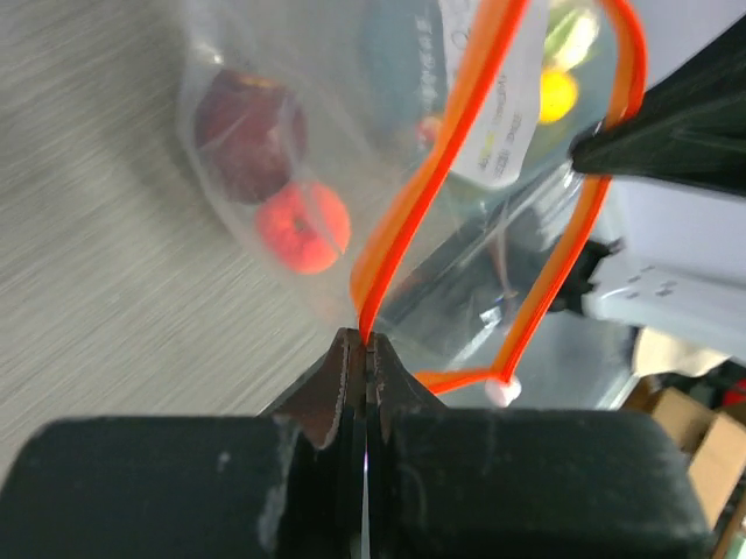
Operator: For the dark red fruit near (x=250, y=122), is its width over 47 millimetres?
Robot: Yes.
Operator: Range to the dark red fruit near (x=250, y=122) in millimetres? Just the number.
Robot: 383
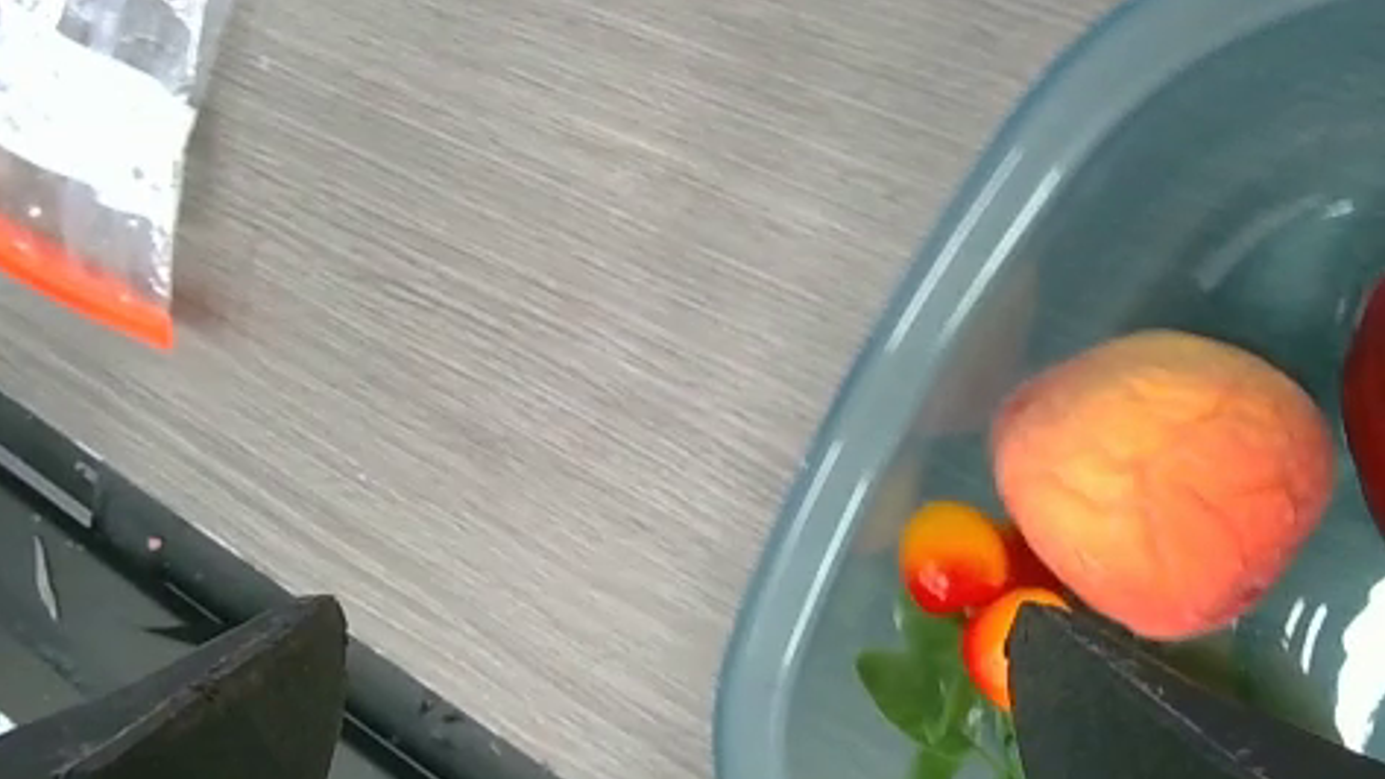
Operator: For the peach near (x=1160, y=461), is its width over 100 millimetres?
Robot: No.
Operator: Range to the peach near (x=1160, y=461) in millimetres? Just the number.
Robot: 220
